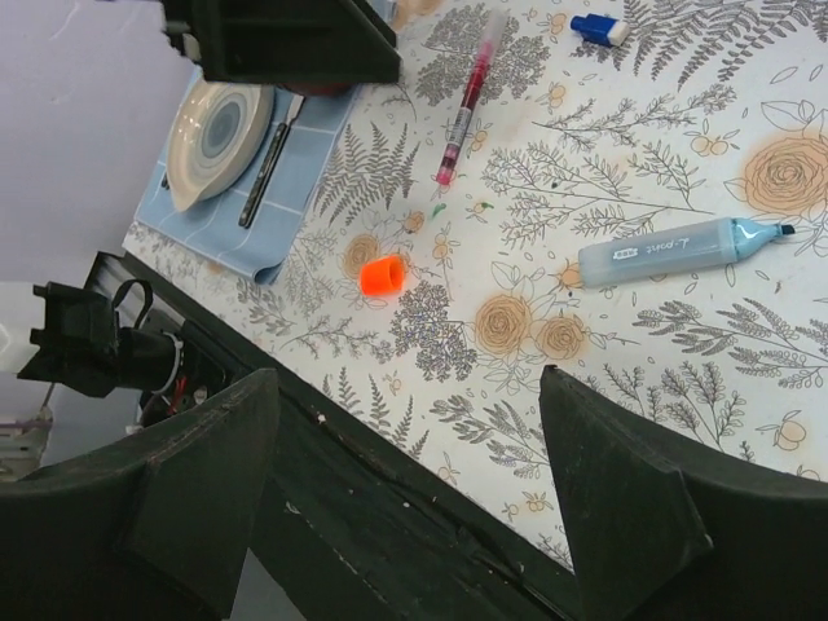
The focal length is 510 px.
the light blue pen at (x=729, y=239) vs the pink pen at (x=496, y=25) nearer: light blue pen
